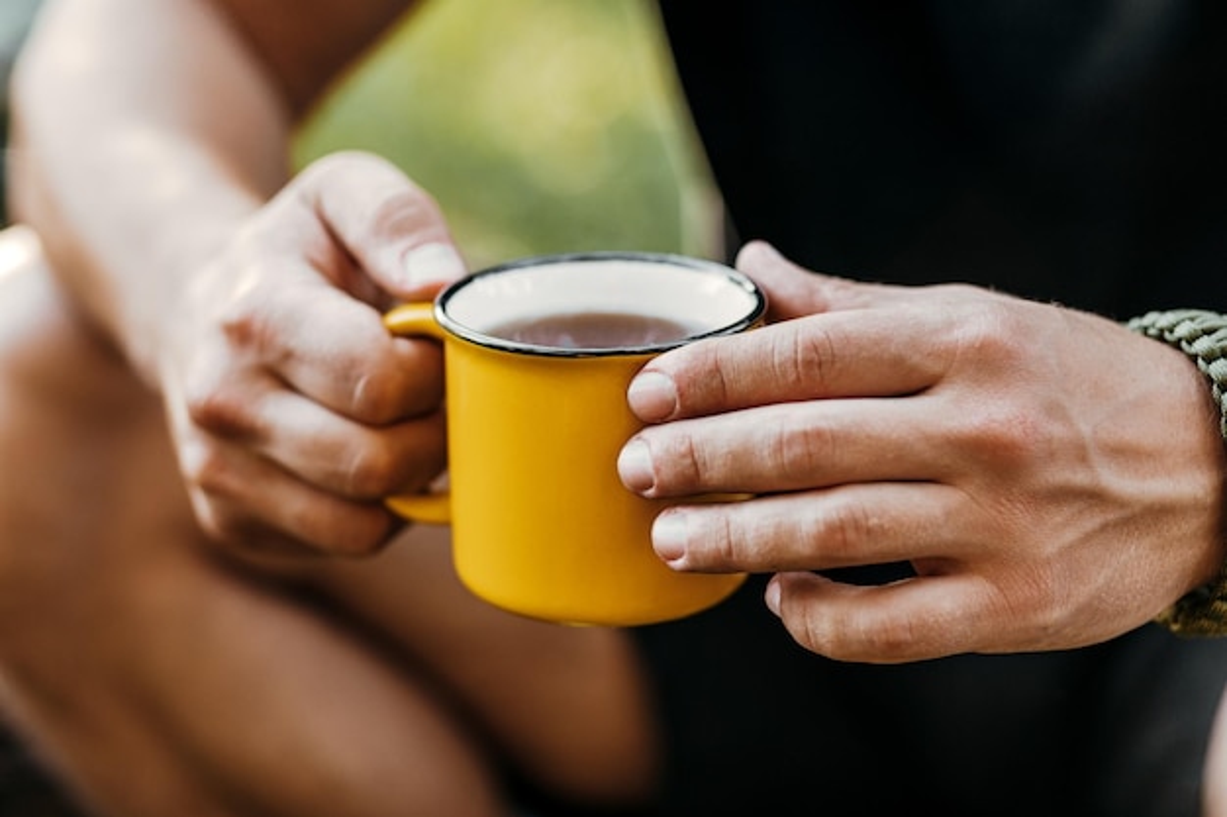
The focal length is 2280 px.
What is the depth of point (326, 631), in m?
0.77
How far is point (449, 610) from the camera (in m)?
0.76
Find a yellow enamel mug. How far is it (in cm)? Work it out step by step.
Pixel: (563, 430)
Edge pixels: (547, 618), (587, 253)
Size in pixels = √((587 - 547)² + (618 - 253)²) = 367 px
Actual size ≈ 8.8 cm
Distance = focal length × actual size / size in pixels = 2280 × 8.8 / 367 = 54.7 cm
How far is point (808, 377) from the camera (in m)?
0.52
